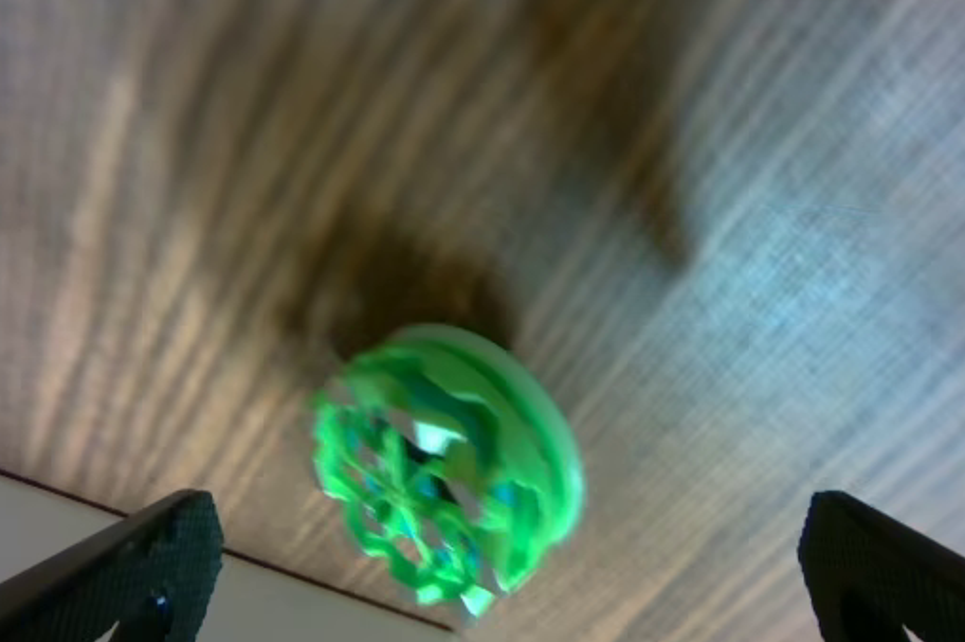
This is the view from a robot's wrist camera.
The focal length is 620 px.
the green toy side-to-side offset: left: 8 mm
